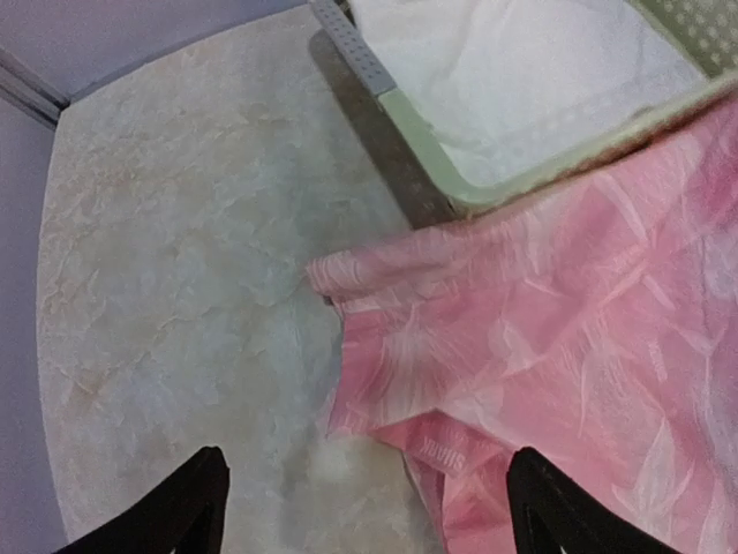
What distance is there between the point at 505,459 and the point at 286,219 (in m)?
0.188

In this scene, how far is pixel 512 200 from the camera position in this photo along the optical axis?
0.159m

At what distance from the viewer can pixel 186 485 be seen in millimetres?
71

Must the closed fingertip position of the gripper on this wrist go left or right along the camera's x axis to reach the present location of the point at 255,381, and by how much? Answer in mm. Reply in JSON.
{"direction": "left", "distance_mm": 67}

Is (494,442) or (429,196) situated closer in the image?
(494,442)

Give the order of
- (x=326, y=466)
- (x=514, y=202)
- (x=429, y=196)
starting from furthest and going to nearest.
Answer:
(x=429, y=196) > (x=326, y=466) > (x=514, y=202)

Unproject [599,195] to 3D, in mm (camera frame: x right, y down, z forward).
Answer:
(110, -35, 160)

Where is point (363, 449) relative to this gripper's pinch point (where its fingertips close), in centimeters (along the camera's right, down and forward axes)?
(-0.2, 4.8, 11.3)

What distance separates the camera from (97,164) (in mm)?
283

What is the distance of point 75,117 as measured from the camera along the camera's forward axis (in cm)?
30.6

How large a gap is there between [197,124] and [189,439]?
0.228 m

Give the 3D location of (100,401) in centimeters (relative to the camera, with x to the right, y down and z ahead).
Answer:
(-19.9, 9.7, 23.7)

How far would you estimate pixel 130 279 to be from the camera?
25.2 centimetres

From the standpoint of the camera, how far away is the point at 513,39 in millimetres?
220

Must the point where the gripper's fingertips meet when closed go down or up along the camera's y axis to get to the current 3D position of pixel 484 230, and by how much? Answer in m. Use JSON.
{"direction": "up", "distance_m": 0.071}

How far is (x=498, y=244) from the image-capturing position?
17.6cm

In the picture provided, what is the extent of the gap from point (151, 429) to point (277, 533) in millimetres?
110

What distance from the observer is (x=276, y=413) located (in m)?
0.217

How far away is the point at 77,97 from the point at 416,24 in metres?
0.375

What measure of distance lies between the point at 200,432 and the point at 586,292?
0.783 feet

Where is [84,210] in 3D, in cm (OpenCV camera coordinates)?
(-24.2, -5.2, 27.5)

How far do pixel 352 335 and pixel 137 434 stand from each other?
0.173 m

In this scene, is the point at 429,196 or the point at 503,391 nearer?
the point at 503,391

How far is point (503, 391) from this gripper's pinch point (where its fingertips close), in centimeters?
11.1

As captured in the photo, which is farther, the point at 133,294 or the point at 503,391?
the point at 133,294

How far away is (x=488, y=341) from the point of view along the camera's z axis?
18.6cm

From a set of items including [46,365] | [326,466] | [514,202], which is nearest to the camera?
[514,202]
